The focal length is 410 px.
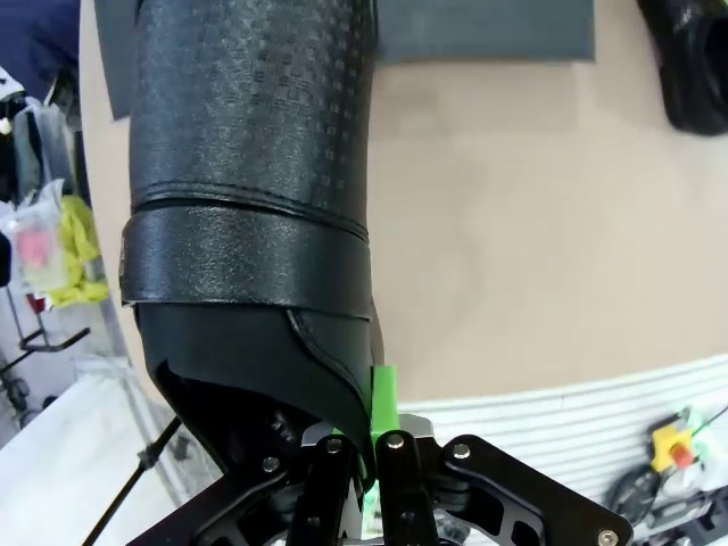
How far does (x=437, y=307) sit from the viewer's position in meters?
0.422

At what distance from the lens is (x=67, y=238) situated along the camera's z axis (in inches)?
47.59

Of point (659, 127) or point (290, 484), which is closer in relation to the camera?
point (290, 484)

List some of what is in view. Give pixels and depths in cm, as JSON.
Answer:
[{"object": "glossy black shoe", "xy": [251, 170], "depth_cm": 9.1}]

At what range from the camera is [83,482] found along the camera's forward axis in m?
1.071

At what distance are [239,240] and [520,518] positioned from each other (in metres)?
0.094

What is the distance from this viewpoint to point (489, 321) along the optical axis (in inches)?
16.66

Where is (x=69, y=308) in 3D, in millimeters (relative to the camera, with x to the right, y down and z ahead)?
(-1307, 128, 1477)

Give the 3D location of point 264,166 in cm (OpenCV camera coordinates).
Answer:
(-2.4, -2.6, 9.2)

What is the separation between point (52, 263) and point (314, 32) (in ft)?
5.275

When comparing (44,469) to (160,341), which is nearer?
(160,341)

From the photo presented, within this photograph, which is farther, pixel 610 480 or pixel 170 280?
pixel 610 480

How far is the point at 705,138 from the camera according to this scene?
0.340m

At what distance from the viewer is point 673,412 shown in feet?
1.970

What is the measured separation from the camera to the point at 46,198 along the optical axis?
1.155 metres

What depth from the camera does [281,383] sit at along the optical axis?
0.320ft

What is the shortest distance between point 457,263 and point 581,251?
13.5 cm

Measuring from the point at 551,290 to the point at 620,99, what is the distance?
218mm
